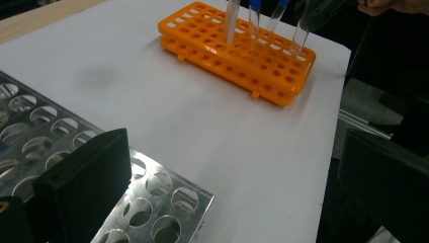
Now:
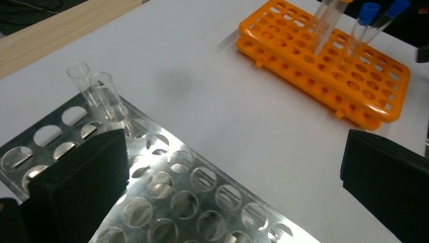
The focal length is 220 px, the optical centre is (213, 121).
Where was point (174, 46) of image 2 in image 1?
[100, 48]
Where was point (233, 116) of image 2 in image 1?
[153, 104]
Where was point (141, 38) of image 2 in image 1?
[66, 43]
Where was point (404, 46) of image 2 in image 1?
[319, 39]
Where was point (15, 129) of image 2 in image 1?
out of view
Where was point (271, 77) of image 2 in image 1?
[195, 69]
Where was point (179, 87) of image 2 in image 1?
[101, 82]
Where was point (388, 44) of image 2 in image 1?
[306, 38]
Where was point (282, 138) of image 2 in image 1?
[202, 119]
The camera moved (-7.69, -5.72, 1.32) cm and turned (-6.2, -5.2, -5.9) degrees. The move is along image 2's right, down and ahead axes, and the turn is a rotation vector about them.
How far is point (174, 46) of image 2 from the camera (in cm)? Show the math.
In image 1: (100, 48)
Lens distortion: small
Corrected for the turn = (100, 48) rotated by (6.2, 5.2, 5.9) degrees = (129, 14)
Disparity in x = 129 - 174 = -45 px
Pixels from centre = 129 - 213 = -84 px
Depth = (focal length × move right - pixels from centre × move ahead) / disparity = (220 × (-7.69) - (-84) × 1.32) / (-45) = (-1691.8 - (-110.88)) / (-45) = -1580.92 / (-45) = 35.1 cm
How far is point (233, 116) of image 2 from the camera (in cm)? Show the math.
In image 1: (153, 104)
Lens distortion: small
Corrected for the turn = (153, 104) rotated by (6.2, 5.2, 5.9) degrees = (176, 75)
Disparity in x = 176 - 233 = -57 px
Pixels from centre = 176 - 213 = -37 px
Depth = (focal length × move right - pixels from centre × move ahead) / disparity = (220 × (-7.69) - (-37) × 1.32) / (-57) = (-1691.8 - (-48.84)) / (-57) = -1642.96 / (-57) = 28.8 cm
